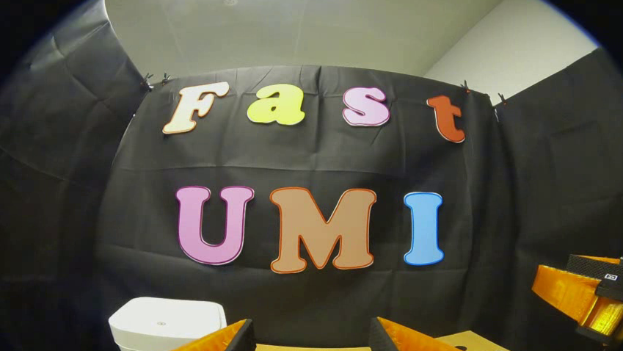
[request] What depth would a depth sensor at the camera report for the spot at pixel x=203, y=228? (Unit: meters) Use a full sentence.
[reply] Looking through the camera, the spot at pixel x=203, y=228 is about 0.689 meters away.
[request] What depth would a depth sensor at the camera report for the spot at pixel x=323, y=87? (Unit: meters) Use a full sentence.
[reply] Looking through the camera, the spot at pixel x=323, y=87 is about 0.904 meters away.
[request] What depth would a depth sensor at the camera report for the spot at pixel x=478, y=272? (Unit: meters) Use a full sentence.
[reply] Looking through the camera, the spot at pixel x=478, y=272 is about 0.589 meters away.
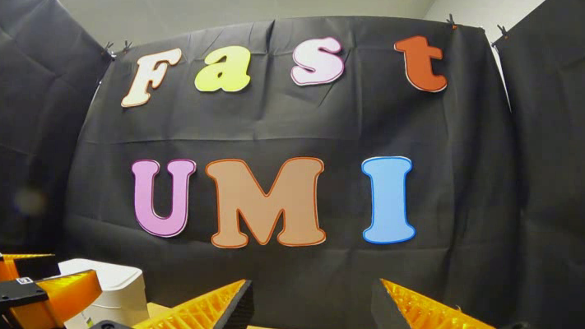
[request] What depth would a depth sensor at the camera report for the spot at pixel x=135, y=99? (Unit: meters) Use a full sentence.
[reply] Looking through the camera, the spot at pixel x=135, y=99 is about 0.973 meters away.
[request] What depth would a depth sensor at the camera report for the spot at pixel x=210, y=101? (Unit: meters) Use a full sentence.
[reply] Looking through the camera, the spot at pixel x=210, y=101 is about 0.911 meters away.
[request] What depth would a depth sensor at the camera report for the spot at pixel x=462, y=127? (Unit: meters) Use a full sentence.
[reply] Looking through the camera, the spot at pixel x=462, y=127 is about 0.709 meters away.
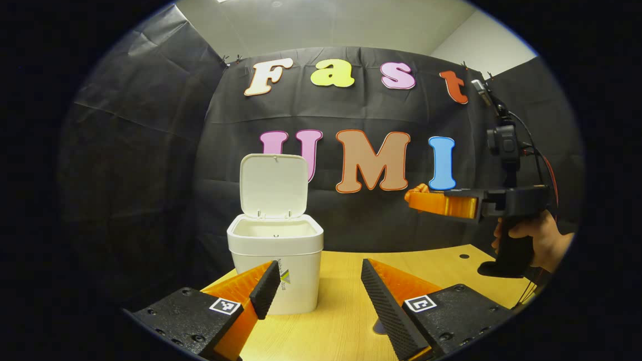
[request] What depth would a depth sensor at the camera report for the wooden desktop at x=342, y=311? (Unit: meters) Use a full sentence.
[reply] Looking through the camera, the wooden desktop at x=342, y=311 is about 0.354 meters away.
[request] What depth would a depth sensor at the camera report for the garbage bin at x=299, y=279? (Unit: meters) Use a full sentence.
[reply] Looking through the camera, the garbage bin at x=299, y=279 is about 0.313 meters away.
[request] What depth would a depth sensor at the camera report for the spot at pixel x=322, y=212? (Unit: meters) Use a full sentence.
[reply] Looking through the camera, the spot at pixel x=322, y=212 is about 0.773 meters away.
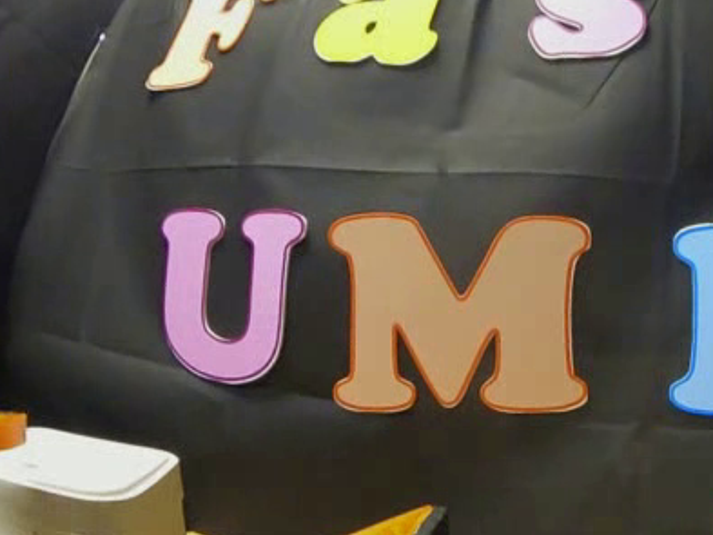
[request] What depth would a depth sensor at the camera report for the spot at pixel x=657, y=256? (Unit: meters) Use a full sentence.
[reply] Looking through the camera, the spot at pixel x=657, y=256 is about 0.676 meters away.
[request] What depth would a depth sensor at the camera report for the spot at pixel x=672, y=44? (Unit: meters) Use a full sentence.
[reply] Looking through the camera, the spot at pixel x=672, y=44 is about 0.721 meters away.
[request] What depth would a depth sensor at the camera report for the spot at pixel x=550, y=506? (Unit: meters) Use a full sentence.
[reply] Looking through the camera, the spot at pixel x=550, y=506 is about 0.689 meters away.
